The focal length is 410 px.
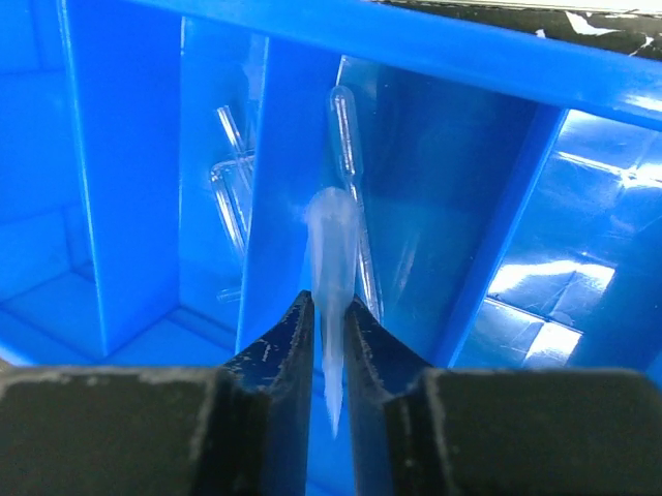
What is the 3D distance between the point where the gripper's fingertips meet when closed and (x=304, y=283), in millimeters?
71

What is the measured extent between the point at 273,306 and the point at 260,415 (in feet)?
0.499

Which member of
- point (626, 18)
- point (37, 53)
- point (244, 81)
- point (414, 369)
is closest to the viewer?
point (414, 369)

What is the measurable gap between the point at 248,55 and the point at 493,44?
0.135 m

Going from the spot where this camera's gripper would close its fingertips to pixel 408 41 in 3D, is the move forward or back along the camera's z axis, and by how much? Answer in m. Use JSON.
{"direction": "back", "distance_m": 0.067}

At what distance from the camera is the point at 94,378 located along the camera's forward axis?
0.034 meters

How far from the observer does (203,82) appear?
196 millimetres

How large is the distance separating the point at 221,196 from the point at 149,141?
44mm

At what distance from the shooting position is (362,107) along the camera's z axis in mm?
171

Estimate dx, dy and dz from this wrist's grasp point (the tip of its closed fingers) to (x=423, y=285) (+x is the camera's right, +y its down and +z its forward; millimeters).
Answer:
(44, -3, 44)

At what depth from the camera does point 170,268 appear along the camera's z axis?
9.73 inches

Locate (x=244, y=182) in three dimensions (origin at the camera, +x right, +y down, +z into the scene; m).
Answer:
(-0.047, -0.036, 0.209)

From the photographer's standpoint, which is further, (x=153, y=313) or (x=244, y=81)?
(x=153, y=313)

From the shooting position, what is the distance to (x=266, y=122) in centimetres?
13.1

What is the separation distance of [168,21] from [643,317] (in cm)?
24.0

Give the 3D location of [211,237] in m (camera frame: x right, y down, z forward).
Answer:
(-0.072, -0.009, 0.234)

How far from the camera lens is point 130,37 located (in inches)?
6.61

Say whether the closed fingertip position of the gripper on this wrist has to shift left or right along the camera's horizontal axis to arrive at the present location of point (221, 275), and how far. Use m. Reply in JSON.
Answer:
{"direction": "left", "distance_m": 0.066}

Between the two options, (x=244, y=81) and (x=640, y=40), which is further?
(x=244, y=81)

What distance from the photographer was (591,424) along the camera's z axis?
0.104 ft

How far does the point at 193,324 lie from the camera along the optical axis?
0.256 meters

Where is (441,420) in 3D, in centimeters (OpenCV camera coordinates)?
(0.9, 1.4, 3.3)

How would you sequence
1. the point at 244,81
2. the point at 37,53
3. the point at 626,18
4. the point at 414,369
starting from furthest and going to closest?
the point at 37,53
the point at 244,81
the point at 626,18
the point at 414,369

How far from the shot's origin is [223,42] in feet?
0.602

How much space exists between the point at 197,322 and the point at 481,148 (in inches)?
7.72

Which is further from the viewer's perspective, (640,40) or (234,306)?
(234,306)

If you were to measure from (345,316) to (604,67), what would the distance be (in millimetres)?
93
